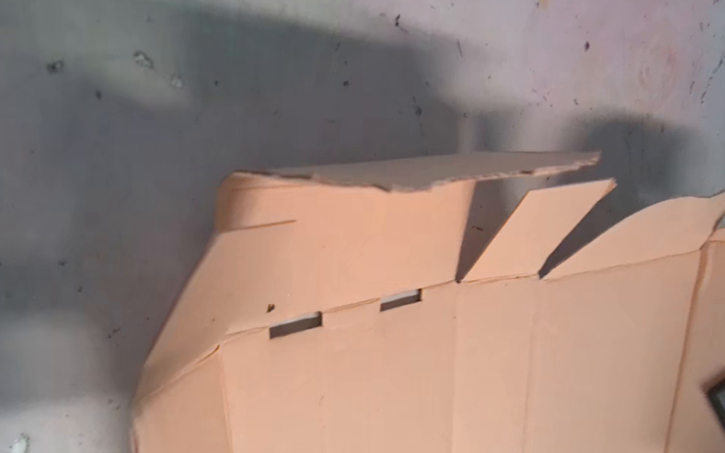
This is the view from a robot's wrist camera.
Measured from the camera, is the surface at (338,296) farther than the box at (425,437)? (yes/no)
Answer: no
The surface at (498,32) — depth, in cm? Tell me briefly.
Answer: Looks like 21.0 cm.
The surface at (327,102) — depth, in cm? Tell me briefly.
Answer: Somewhere near 16.4 cm.
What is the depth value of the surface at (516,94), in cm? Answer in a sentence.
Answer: That's 21.9 cm.
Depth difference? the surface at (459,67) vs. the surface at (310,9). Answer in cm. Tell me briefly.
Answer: Roughly 4.0 cm farther from the camera.
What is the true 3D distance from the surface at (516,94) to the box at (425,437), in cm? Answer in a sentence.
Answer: It comes to 13.1 cm.
